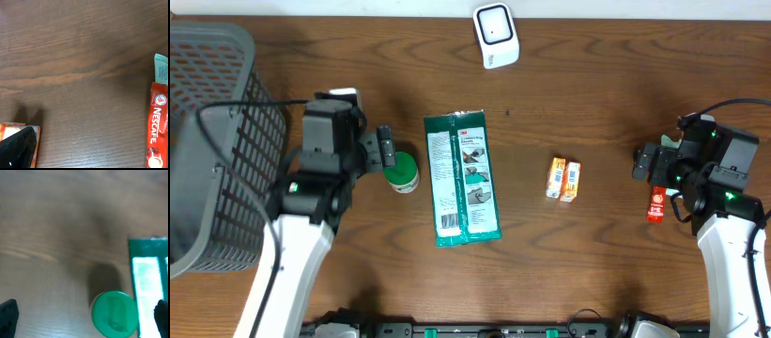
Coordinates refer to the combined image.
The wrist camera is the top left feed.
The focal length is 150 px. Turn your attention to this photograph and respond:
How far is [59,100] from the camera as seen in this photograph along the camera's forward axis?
263mm

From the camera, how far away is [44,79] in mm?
280

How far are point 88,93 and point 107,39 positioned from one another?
0.335 feet

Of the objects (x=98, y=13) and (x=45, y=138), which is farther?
(x=98, y=13)

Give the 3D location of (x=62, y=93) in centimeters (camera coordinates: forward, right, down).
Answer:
(26.4, -3.5, 1.5)

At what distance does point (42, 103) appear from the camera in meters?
0.27

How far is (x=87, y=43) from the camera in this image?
0.27 meters

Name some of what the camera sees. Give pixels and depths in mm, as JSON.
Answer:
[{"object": "red Nescafe stick", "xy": [159, 126], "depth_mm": 185}]

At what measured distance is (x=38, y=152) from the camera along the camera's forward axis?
0.25 meters

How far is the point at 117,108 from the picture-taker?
232mm

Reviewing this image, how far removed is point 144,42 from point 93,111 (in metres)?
0.14

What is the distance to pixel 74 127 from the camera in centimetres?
24.5

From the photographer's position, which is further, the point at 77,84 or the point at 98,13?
the point at 98,13

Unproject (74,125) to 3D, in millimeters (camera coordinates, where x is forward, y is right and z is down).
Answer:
(246, -15, 66)

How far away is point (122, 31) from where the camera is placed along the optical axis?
0.858 ft

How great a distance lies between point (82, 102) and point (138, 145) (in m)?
0.11

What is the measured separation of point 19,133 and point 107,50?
20.6 centimetres

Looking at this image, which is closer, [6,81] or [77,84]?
[77,84]
